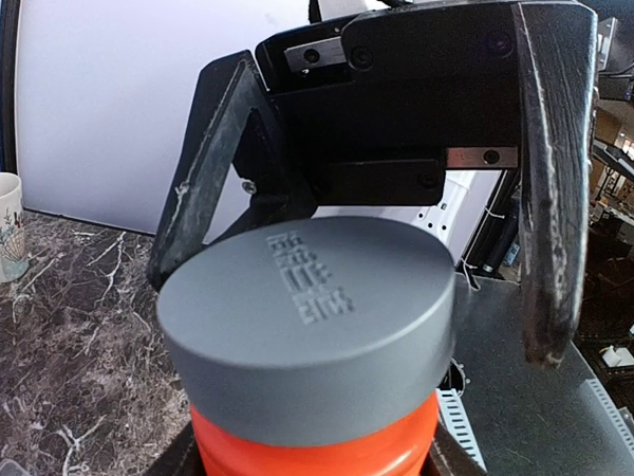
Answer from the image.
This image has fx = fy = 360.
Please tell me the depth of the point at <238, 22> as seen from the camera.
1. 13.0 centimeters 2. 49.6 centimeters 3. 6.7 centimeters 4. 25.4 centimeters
2. 49.6 centimeters
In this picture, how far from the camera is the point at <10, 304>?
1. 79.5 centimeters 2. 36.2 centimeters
2. 36.2 centimeters
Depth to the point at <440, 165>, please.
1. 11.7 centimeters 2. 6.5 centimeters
1. 11.7 centimeters
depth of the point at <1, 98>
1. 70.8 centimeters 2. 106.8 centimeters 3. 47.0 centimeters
3. 47.0 centimeters
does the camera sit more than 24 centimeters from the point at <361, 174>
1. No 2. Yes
1. No
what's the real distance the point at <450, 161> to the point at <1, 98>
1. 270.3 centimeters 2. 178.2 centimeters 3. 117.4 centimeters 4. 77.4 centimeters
4. 77.4 centimeters
